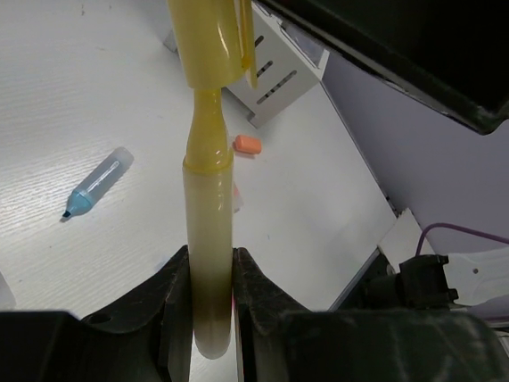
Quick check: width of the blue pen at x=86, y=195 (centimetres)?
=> 2.3 cm
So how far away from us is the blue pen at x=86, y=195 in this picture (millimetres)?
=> 338 mm
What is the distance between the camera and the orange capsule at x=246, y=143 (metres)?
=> 0.498 m
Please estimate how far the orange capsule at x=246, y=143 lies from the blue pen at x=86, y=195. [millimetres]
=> 244 mm
